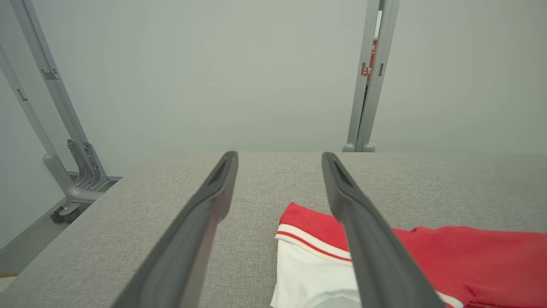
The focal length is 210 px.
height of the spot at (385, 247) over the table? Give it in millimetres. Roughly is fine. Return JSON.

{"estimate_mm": 144}

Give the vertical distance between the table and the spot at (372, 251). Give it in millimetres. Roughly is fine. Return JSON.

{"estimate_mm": 142}

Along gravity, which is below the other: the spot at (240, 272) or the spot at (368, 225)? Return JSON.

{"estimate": "spot at (240, 272)"}

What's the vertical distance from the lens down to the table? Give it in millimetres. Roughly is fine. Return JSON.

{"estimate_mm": 200}

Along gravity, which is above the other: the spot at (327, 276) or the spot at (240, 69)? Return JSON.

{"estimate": "spot at (240, 69)"}

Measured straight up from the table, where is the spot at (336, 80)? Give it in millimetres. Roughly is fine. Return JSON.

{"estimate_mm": 73}

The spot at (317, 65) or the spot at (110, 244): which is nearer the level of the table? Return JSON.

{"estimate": "spot at (110, 244)"}

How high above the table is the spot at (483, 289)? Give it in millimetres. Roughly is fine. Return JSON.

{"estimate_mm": 16}

